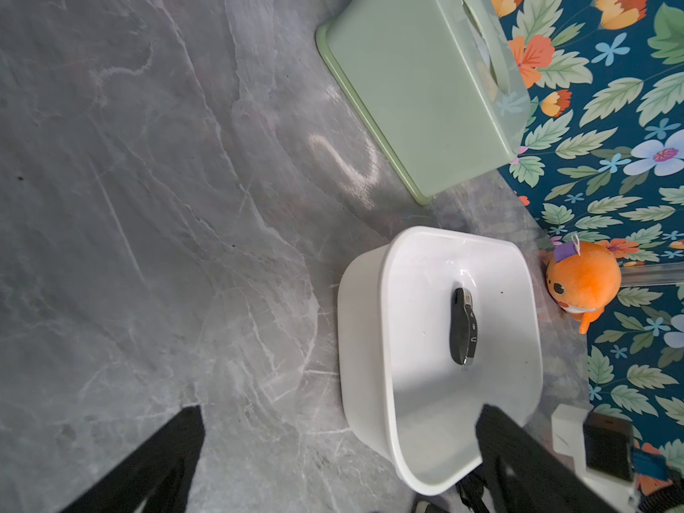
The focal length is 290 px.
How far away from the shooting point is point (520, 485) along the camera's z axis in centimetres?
7.5

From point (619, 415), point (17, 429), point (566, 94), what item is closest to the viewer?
point (17, 429)

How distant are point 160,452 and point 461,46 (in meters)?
0.27

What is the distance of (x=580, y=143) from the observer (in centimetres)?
42.7

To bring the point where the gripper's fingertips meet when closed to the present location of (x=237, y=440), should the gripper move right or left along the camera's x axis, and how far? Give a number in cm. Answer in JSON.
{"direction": "left", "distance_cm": 6.4}

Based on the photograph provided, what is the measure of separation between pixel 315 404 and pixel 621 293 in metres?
0.81

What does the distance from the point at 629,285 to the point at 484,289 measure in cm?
59.1

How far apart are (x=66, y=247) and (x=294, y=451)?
0.17 metres

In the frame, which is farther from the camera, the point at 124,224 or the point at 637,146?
the point at 637,146

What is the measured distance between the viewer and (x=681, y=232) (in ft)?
1.70

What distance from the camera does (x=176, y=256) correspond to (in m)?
0.17

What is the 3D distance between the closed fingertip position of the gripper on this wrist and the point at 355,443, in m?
0.15

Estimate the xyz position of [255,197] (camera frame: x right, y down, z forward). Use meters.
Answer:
(-0.060, -0.038, 0.200)

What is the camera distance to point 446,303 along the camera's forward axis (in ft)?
1.03

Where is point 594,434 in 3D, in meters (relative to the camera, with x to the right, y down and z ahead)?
(0.171, 0.113, 0.190)

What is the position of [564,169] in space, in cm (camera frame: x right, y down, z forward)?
(37.0, -13.6, 47.1)

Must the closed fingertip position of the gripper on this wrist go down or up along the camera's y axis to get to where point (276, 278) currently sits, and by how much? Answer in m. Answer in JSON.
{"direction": "up", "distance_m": 0.036}

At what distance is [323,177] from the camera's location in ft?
0.79

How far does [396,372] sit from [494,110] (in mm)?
223

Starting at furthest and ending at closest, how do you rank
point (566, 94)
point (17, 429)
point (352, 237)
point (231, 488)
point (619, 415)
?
point (619, 415) → point (566, 94) → point (352, 237) → point (231, 488) → point (17, 429)

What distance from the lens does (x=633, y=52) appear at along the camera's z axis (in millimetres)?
320

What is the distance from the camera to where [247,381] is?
0.18 meters

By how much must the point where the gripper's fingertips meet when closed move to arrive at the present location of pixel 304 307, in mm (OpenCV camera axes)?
(-29, -16, 117)

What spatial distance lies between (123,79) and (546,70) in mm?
446

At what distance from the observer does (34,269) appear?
0.429ft

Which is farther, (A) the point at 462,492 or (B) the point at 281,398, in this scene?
(A) the point at 462,492

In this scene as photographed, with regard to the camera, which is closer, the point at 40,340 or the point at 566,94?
the point at 40,340
